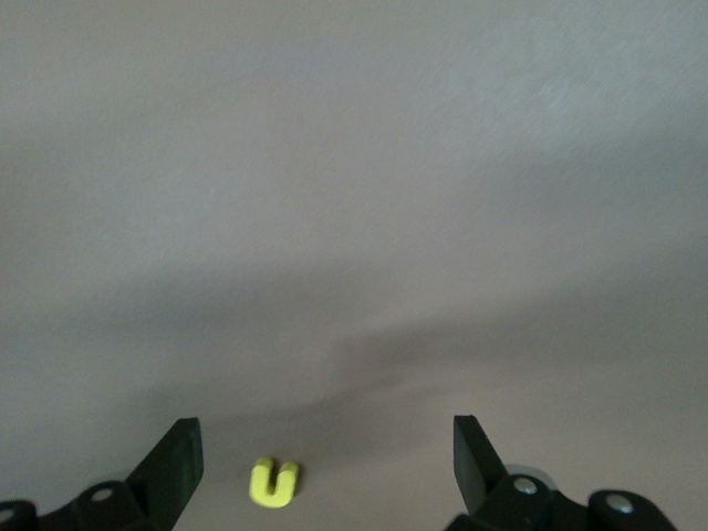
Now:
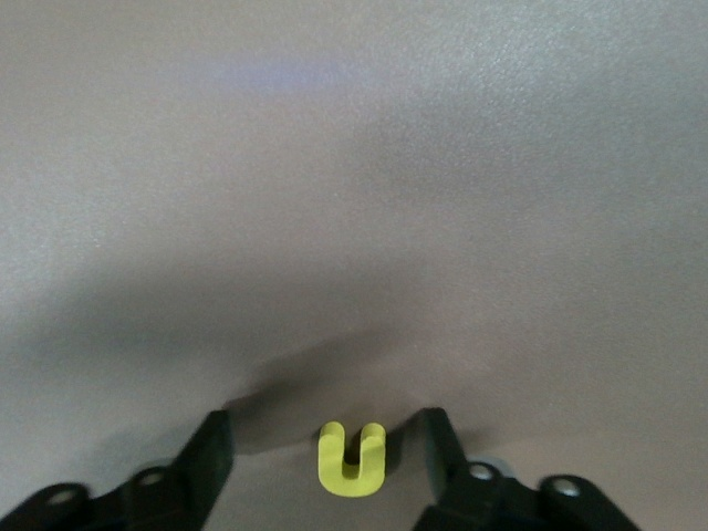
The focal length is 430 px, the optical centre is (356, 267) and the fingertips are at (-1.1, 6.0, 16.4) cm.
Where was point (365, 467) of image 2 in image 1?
[280, 489]
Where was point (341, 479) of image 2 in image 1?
[264, 495]
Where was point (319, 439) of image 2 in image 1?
[253, 468]
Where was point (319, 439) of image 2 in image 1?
[253, 468]
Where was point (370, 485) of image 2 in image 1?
[282, 501]
